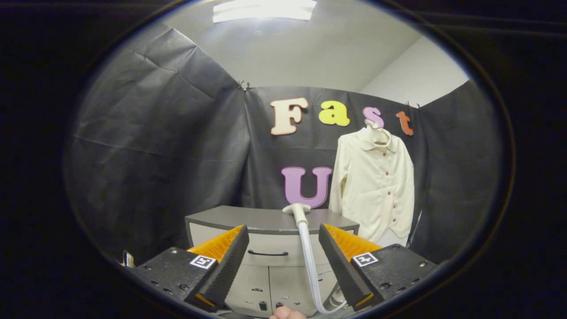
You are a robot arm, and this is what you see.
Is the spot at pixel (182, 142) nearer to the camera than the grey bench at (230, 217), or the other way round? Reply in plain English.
Weighing the grey bench at (230, 217) against the spot at pixel (182, 142) for camera distance, the nearer is the grey bench at (230, 217).
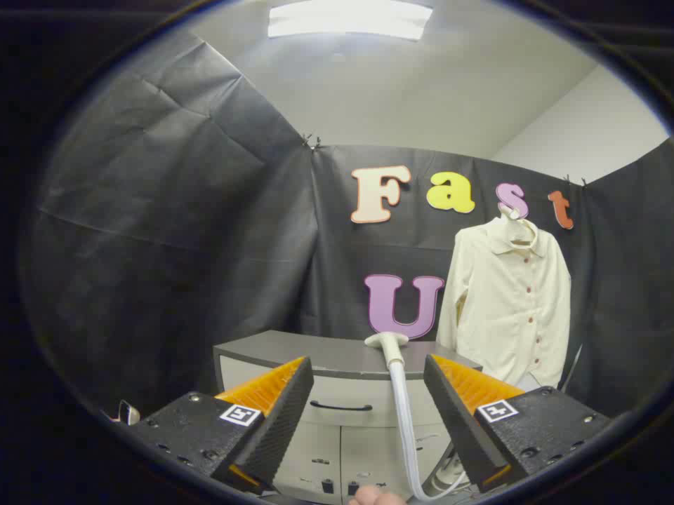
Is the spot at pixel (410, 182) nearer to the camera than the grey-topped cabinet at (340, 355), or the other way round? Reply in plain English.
Weighing the grey-topped cabinet at (340, 355) against the spot at pixel (410, 182) for camera distance, the nearer is the grey-topped cabinet at (340, 355).
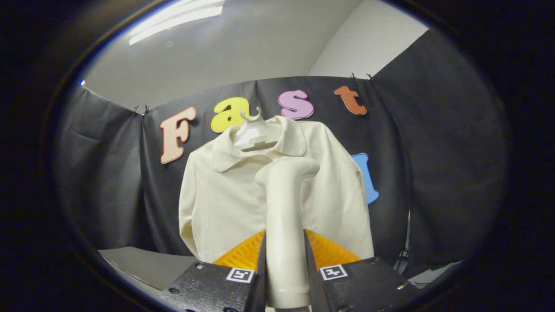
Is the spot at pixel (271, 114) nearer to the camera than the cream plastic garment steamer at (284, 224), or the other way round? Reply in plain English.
Weighing the cream plastic garment steamer at (284, 224) against the spot at pixel (271, 114) for camera distance, the nearer is the cream plastic garment steamer at (284, 224).
